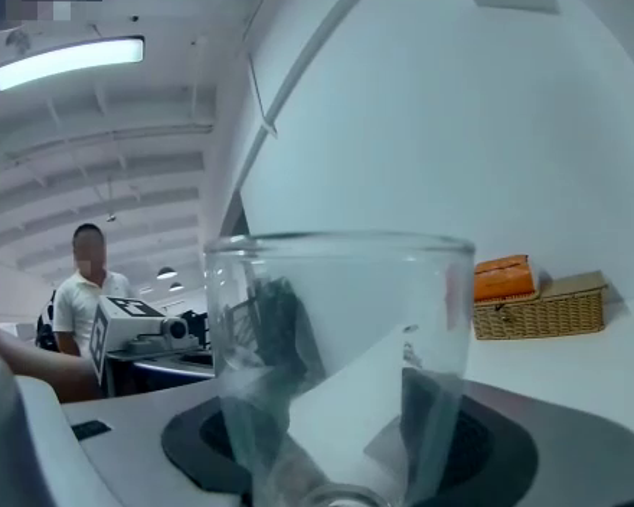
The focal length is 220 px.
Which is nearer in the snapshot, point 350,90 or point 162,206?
point 350,90

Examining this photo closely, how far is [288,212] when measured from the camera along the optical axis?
4.545ft

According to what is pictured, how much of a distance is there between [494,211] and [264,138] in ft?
5.03

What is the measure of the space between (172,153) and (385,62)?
373.7 cm

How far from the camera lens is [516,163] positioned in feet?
1.25

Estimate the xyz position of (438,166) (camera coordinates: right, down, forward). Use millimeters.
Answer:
(356, -265, 561)

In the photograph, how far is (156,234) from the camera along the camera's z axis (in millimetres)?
4685

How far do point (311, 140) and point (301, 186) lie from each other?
26.1 centimetres

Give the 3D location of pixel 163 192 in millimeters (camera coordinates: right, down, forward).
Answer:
(-3201, -1259, 4056)

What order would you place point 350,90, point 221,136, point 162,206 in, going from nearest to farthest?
point 350,90 → point 221,136 → point 162,206

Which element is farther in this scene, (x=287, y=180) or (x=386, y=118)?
(x=287, y=180)

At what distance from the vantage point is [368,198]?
0.82m

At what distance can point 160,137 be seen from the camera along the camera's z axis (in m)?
2.60

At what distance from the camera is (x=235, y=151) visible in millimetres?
1915

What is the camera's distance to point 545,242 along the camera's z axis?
356 mm

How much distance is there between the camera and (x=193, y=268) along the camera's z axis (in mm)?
6007

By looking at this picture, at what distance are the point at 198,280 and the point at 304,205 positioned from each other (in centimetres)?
605.9

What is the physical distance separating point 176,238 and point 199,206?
3.621ft

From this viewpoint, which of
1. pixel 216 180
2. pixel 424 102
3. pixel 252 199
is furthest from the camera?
pixel 216 180

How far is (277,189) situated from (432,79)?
114.9 centimetres

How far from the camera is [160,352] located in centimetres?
17.6

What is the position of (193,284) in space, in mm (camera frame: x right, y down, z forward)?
(-3658, 892, 6100)

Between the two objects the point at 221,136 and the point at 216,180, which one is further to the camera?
the point at 216,180
